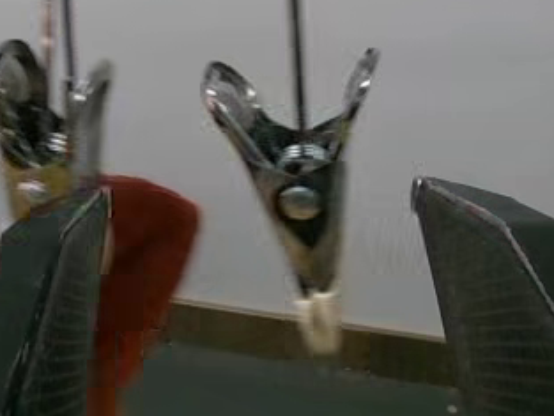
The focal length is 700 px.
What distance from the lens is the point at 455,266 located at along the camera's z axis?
0.327 feet

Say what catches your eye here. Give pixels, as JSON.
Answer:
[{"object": "spare clip", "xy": [292, 184]}]

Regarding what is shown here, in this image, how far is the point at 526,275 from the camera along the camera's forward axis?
7.8cm

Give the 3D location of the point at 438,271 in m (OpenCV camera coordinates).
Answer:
(0.024, 0.009, 0.109)

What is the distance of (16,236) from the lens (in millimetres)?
81

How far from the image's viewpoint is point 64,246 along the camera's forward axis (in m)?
0.081

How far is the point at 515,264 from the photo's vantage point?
8.1 cm

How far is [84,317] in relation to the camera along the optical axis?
8.8 cm

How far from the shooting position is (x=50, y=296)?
0.074 m

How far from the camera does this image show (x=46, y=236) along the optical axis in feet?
0.266
